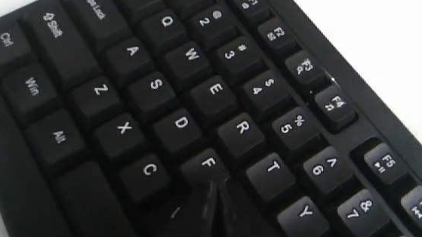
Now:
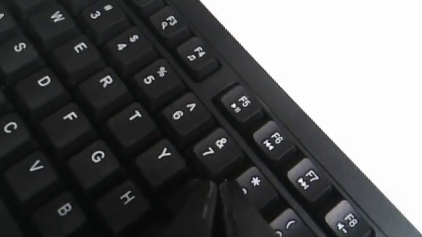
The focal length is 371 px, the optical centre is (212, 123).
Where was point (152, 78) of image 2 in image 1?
[289, 127]
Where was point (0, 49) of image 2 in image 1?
[136, 84]
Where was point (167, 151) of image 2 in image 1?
[308, 209]
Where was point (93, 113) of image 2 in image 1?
[230, 160]
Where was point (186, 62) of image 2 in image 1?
[324, 112]
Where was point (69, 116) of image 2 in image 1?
[207, 162]
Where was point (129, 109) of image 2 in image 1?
[267, 159]
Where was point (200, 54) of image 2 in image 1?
[338, 105]
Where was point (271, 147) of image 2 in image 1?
[419, 215]
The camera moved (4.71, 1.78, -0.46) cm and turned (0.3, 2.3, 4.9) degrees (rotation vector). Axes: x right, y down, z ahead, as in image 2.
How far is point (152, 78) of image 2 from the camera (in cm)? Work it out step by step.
Match in image 1: (289, 127)
Lens distortion: small
With the camera's turn undone = (289, 127) rotated by (-0.3, -2.3, -4.9) degrees = (274, 123)
Disparity in x = 274 − 152 = 122 px
Pixels from centre = 274 − 212 = 62 px
Depth = (focal length × move right − pixels from centre × move ahead) / disparity = (371 × 4.71 − 62 × (-0.46)) / 122 = (1747.41 − (-28.52)) / 122 = 1775.93 / 122 = 14.6 cm
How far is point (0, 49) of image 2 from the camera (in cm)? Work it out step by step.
Match in image 1: (136, 84)
Lens distortion: small
With the camera's turn undone = (136, 84) rotated by (-0.3, -2.3, -4.9) degrees = (117, 93)
Disparity in x = 117 − 0 = 117 px
Pixels from centre = 117 − 212 = -95 px
Depth = (focal length × move right − pixels from centre × move ahead) / disparity = (371 × 4.71 − (-95) × (-0.46)) / 117 = (1747.41 − 43.7) / 117 = 1703.71 / 117 = 14.6 cm
